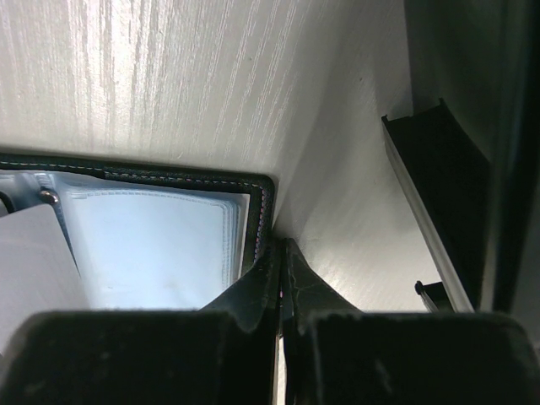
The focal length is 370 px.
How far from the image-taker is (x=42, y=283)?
0.142 meters

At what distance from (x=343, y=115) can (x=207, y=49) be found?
45mm

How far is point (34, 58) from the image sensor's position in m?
0.104

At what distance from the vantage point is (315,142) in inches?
4.74

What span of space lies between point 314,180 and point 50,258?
0.102 metres

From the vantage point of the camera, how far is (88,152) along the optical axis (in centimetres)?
12.3

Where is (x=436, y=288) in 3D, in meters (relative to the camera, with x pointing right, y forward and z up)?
(0.057, 0.123, -0.029)

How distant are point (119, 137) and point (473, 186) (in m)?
0.103

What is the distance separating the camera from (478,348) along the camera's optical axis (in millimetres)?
31

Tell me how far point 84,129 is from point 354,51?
8.7 centimetres

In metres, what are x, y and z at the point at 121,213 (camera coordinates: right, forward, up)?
(-0.053, 0.131, -0.004)

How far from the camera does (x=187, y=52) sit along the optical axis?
103mm

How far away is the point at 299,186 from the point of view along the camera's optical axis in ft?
0.433

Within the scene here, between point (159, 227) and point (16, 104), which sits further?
point (159, 227)

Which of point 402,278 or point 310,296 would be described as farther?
point 402,278

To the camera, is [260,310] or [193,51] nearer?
[260,310]

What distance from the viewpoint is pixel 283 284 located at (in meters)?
0.099
